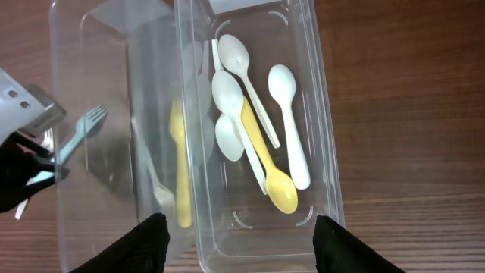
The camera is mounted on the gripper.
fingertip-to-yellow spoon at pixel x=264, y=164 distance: 0.211 metres
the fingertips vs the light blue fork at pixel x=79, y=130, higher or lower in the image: lower
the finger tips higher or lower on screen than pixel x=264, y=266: higher
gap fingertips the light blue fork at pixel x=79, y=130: 0.364 metres
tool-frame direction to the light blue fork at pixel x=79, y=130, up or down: down
